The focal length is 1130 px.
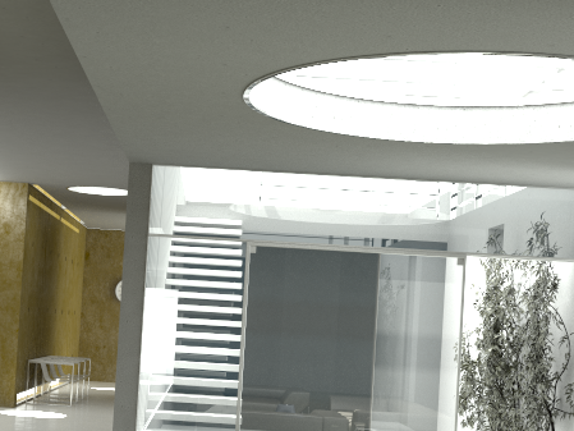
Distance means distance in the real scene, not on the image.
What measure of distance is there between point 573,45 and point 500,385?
6.65m

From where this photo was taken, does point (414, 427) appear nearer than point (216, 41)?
No

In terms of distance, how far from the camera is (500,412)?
10.9 meters

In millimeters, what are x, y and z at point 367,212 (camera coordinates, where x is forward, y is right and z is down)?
(9454, 654, -16)

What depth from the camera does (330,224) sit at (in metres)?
9.42

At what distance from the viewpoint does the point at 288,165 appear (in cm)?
909

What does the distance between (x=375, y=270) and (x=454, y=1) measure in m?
5.05

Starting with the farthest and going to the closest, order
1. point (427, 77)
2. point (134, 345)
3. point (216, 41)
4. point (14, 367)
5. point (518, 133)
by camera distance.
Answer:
point (14, 367) > point (134, 345) > point (518, 133) > point (427, 77) > point (216, 41)

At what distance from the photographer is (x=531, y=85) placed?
7118 millimetres

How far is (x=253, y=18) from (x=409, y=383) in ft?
16.8

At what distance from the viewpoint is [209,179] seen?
30.8ft

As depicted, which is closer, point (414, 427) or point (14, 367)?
point (414, 427)

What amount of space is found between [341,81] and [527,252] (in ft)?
9.95

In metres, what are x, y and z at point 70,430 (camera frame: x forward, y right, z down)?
(13.52, -2.63, 2.62)

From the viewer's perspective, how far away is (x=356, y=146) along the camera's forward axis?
315 inches

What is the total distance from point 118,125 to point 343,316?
274 cm

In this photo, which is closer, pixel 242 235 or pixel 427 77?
pixel 427 77

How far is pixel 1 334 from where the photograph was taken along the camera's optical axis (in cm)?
1615

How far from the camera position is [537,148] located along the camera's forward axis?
777 centimetres

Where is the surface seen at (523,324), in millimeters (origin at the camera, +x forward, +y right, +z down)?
(11664, 2366, 1103)

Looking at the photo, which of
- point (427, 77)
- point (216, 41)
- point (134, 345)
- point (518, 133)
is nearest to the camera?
point (216, 41)

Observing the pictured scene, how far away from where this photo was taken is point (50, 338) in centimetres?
1957

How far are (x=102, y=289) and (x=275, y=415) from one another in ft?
50.7
